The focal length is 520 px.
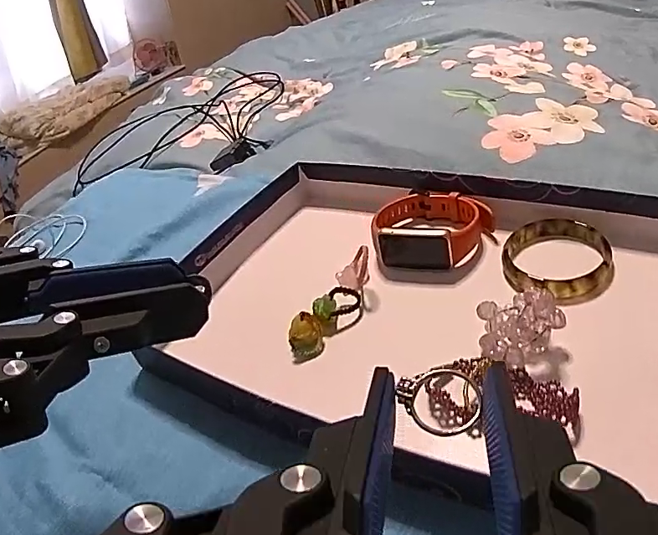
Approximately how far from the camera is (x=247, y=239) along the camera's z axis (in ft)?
1.147

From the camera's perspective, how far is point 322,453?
0.093 m

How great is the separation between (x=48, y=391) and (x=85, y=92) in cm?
238.8

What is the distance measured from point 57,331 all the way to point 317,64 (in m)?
1.065

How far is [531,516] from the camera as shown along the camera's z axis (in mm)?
70

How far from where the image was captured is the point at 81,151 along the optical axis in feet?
6.825

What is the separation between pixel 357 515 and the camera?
2.99 inches

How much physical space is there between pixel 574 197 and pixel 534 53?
0.575 metres

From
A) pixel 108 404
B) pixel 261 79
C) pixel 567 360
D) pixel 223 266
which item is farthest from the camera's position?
pixel 261 79

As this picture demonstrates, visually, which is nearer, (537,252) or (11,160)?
(537,252)

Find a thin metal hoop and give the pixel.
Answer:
(444, 431)

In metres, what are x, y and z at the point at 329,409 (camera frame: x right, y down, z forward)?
(-0.001, 0.066, 0.233)

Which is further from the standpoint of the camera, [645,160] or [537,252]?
[645,160]

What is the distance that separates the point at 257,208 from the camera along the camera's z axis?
1.166ft

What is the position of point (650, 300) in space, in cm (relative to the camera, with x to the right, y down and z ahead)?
(16.1, 1.8, 22.4)

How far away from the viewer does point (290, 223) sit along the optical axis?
373 millimetres

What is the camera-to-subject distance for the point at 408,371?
9.33 inches

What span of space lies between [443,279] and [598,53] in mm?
710
